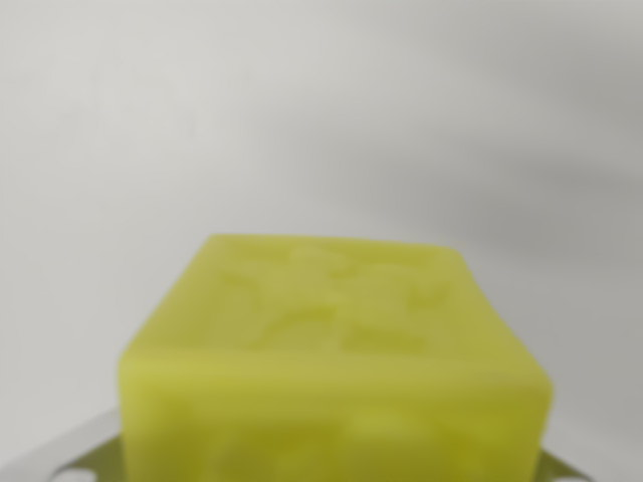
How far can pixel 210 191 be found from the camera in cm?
32.6

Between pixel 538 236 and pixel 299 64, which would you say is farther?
pixel 538 236

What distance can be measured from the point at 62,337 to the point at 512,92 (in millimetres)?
339

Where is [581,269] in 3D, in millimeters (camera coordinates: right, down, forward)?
(166, 18, 337)

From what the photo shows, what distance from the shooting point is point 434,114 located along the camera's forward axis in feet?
1.014

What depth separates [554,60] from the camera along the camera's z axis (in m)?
0.299

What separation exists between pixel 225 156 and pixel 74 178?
0.321 ft

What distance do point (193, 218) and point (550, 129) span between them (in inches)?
9.04

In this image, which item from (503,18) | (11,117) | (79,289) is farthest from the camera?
(79,289)

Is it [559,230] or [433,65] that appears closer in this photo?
[433,65]

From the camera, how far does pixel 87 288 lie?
13.70 inches

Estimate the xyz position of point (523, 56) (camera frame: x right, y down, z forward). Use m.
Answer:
(0.113, -0.109, 0.299)

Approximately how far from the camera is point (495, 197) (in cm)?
32.4

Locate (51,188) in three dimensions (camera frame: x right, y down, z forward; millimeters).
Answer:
(-178, -35, 328)

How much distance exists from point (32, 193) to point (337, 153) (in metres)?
0.197

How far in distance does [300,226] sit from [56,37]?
0.182 metres

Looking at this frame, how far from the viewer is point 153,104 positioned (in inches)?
12.23

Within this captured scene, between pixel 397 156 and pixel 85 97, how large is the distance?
193mm

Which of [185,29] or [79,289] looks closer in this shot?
[185,29]

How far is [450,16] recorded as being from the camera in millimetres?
293

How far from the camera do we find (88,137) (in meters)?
0.317

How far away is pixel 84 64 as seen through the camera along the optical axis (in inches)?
12.00

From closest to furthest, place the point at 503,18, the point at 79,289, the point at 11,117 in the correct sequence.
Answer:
the point at 503,18 → the point at 11,117 → the point at 79,289
